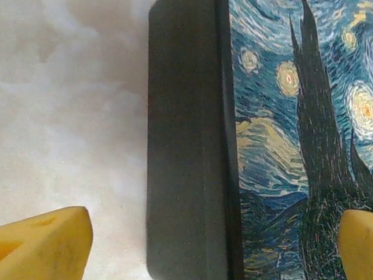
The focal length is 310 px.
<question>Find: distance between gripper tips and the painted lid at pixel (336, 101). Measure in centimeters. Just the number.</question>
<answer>9</answer>
